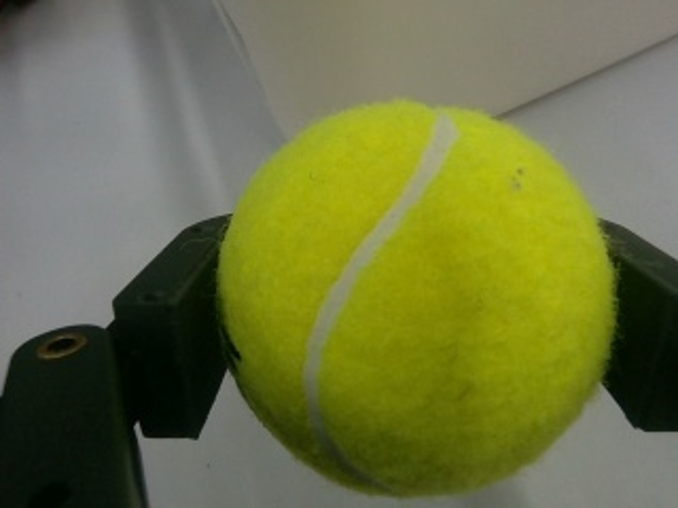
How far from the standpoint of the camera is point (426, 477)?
0.065m

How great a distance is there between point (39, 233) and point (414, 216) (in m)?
0.204

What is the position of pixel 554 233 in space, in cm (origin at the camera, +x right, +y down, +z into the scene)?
(3.1, -0.3, 6.4)

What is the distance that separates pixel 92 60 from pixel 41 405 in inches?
9.85

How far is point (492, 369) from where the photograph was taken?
6.0cm

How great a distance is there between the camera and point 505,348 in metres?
0.060

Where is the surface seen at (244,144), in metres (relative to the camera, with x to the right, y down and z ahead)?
(-0.043, -0.050, 0.215)

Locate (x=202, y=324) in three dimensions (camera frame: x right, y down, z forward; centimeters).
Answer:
(-2.3, 1.2, 8.0)

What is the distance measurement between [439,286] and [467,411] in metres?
0.017

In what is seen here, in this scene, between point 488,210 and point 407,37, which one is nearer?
point 488,210

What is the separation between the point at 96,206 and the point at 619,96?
239mm

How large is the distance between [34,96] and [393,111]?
0.250m

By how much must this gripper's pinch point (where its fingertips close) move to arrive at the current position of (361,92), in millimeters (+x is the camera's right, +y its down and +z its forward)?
(-8, -58, 35)

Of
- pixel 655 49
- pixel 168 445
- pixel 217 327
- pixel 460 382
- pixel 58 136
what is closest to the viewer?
pixel 460 382

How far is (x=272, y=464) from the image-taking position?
0.154m

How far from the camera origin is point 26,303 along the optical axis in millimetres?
194

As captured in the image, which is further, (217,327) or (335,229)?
(217,327)

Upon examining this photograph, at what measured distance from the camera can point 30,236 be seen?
0.683 feet

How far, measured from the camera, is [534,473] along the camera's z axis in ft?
0.461

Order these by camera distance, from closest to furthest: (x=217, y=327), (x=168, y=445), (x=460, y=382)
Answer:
(x=460, y=382), (x=217, y=327), (x=168, y=445)

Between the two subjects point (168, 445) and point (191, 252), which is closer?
point (191, 252)

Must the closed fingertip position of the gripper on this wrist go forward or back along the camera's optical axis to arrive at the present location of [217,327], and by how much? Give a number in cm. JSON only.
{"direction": "back", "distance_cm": 2.5}

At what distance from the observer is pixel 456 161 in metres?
0.064

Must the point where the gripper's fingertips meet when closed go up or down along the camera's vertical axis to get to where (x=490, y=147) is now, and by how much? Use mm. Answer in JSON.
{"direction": "up", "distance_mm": 22}

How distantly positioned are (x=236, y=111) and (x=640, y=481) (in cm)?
21.8

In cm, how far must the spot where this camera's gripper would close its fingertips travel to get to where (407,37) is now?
7.3

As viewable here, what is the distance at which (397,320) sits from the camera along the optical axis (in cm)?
6.1
